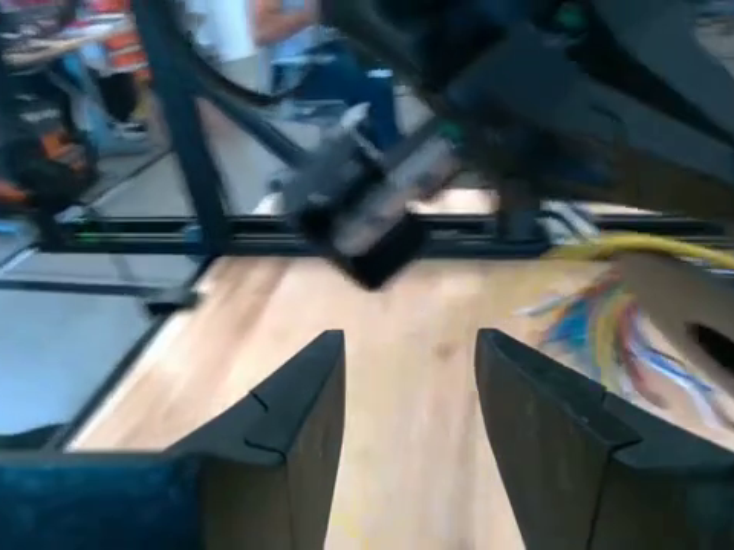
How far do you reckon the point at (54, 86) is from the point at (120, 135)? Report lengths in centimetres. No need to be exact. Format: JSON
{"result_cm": 57}

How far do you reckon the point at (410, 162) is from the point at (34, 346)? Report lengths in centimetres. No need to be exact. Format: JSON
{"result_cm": 181}

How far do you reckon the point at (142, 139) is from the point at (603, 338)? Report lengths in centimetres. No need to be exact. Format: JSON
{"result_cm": 372}

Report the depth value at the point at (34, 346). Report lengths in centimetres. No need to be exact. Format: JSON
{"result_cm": 158}

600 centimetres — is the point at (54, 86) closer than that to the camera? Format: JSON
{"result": true}

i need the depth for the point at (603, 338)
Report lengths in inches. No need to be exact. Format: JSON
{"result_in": 16}

